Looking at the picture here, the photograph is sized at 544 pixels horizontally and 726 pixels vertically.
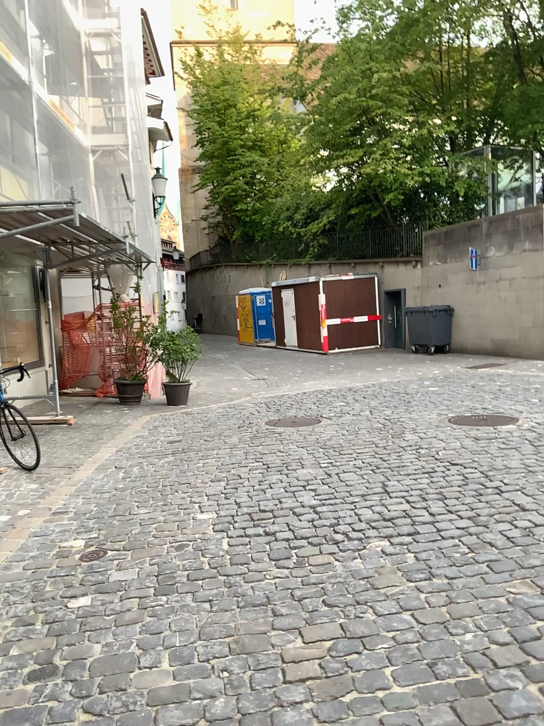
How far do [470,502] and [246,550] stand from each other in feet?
5.39

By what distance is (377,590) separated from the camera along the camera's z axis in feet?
10.0

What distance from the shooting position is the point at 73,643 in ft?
9.00

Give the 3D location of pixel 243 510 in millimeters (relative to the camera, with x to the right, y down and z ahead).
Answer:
(-211, 1072, 4340)

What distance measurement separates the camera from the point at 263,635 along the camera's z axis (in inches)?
107

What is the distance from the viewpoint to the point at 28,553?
3.79 metres

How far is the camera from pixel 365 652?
8.30ft

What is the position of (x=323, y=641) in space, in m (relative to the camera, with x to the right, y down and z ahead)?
(0.22, 1.22, 2.63)

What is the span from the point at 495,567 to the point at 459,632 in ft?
2.29

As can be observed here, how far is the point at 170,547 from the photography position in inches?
147

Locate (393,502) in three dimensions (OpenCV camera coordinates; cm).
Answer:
(86, 101, 433)

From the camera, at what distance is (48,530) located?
4.14 m

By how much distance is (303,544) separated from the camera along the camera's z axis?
3.68 metres

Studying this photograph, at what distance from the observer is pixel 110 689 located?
2.41m
